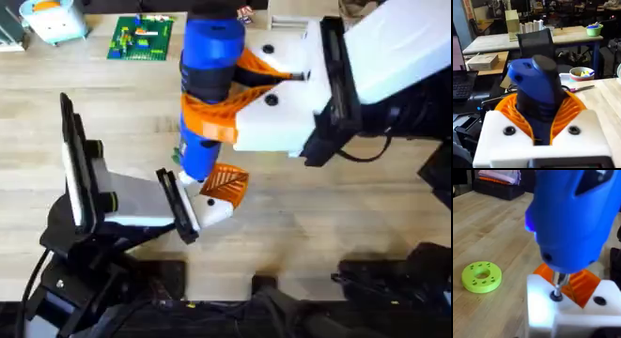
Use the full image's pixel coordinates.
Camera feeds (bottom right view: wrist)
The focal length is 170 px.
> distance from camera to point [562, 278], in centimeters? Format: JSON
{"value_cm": 12.7}
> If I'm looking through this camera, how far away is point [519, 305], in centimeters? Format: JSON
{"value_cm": 35.8}
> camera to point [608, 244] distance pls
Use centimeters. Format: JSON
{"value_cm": 63.2}
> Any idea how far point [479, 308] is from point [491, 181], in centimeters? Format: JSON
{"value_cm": 74.0}
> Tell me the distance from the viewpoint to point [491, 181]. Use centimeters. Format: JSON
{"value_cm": 87.5}
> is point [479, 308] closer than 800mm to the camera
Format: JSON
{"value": true}
